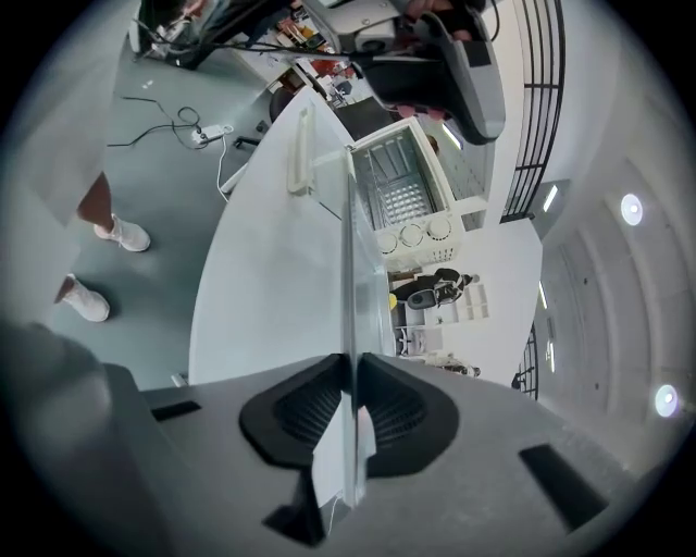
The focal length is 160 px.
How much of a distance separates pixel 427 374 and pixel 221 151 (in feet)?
4.55

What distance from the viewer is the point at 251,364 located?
160mm

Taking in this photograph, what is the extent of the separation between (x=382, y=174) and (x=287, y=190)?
0.50 m

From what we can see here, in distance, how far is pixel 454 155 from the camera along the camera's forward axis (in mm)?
3529

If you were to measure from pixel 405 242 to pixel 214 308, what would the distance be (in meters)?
0.37

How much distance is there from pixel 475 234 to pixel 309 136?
4382mm

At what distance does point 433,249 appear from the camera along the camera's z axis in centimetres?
35.9

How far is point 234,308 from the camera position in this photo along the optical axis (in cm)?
15.9

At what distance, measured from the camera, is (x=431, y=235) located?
1.113 feet

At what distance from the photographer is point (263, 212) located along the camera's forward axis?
0.705 feet

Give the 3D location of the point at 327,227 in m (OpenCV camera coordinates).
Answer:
(-0.048, -0.100, 0.353)

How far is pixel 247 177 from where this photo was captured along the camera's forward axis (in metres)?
0.19

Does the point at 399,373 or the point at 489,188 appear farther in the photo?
the point at 489,188

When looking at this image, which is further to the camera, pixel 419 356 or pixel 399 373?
pixel 419 356

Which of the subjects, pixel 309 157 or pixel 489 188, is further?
pixel 489 188

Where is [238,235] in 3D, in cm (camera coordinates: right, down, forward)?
(-13.7, -4.6, 17.8)

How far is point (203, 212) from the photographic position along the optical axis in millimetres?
681
